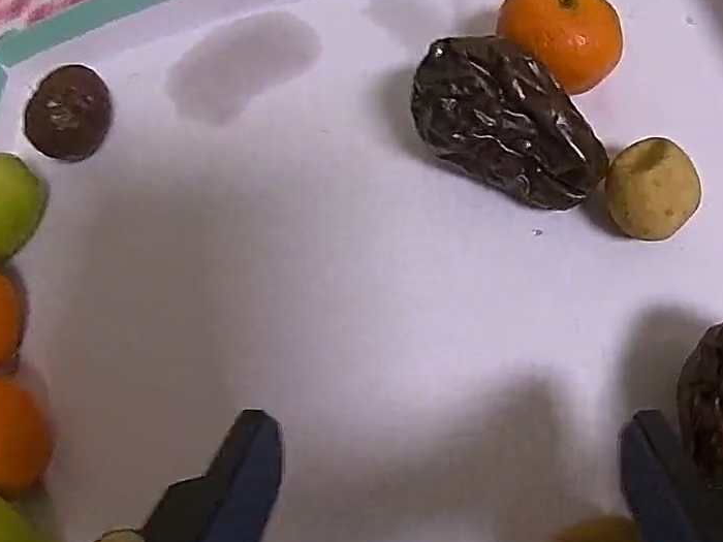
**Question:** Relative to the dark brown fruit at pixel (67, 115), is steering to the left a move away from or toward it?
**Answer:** Toward

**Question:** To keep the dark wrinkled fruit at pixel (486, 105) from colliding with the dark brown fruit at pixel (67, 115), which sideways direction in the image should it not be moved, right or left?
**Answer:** Left

